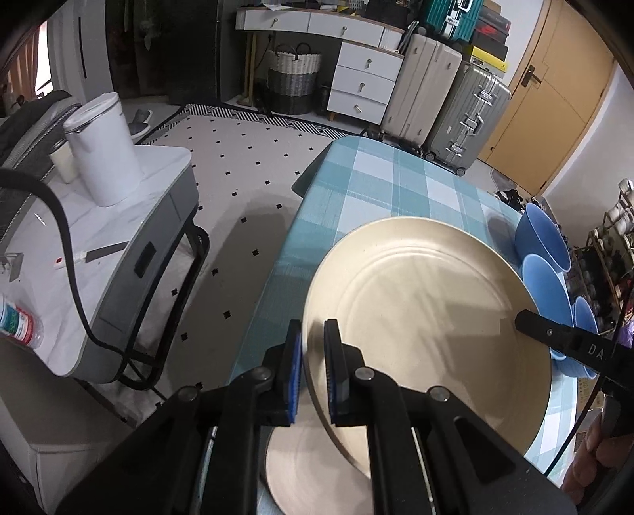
Is the spot at pixel 284,65 nearer the camera than the large cream plate at pixel 428,329, or is it the reverse? The large cream plate at pixel 428,329
Has the white side cabinet at pixel 112,227 got more than 26 centimeters of space between it and the camera? Yes
Compute the depth of the woven basket at pixel 293,75 in camera coordinates. 111.3 centimeters
